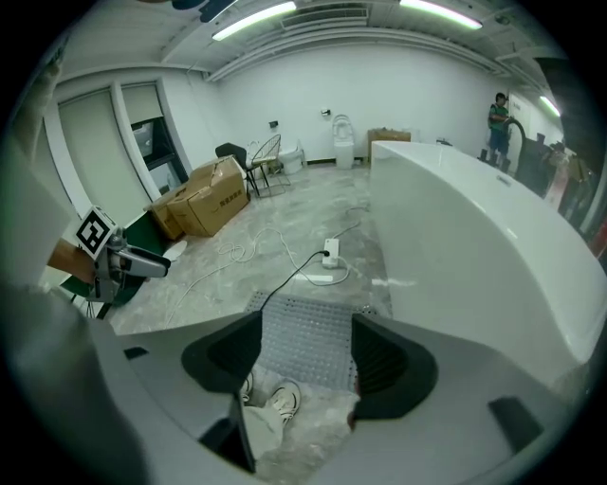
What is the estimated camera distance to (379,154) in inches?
29.77

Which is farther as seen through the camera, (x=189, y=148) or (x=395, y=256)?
(x=189, y=148)

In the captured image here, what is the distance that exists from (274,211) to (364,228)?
3.016 ft

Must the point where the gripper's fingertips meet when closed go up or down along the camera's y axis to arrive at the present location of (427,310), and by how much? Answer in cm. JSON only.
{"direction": "down", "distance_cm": 12.5}

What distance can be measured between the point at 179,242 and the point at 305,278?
5.395ft

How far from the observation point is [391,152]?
0.55 meters

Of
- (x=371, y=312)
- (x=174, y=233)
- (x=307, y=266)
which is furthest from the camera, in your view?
(x=174, y=233)

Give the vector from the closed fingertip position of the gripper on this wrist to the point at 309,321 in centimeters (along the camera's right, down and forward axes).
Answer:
(2.7, 30.7, 50.4)

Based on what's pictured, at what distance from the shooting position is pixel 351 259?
84.3cm

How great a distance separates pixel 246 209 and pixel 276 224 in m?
0.64

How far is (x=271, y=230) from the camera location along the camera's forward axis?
3.983ft

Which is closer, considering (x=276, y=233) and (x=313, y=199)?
(x=276, y=233)

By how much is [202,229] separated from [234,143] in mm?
2672

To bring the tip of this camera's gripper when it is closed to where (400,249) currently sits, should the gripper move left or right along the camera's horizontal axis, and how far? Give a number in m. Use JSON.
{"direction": "right", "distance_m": 0.405}

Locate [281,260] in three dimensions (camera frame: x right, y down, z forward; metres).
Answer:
(-0.160, 0.107, 0.934)

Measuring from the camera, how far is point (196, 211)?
44.63 inches

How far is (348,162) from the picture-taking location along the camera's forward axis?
7.257ft

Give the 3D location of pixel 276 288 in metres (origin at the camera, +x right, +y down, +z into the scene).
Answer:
(-0.163, 0.252, 0.777)

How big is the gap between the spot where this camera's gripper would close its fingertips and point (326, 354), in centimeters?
56.1

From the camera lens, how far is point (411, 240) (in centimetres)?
43.2

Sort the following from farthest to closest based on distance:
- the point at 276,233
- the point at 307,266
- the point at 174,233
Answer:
1. the point at 174,233
2. the point at 276,233
3. the point at 307,266

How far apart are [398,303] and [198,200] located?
5.441ft

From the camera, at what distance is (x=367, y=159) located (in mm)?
2563

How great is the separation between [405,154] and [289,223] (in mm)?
980

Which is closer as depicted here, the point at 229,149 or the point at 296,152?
the point at 229,149

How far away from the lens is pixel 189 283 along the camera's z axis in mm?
899

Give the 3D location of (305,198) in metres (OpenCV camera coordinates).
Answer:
(0.007, -0.523, 1.590)
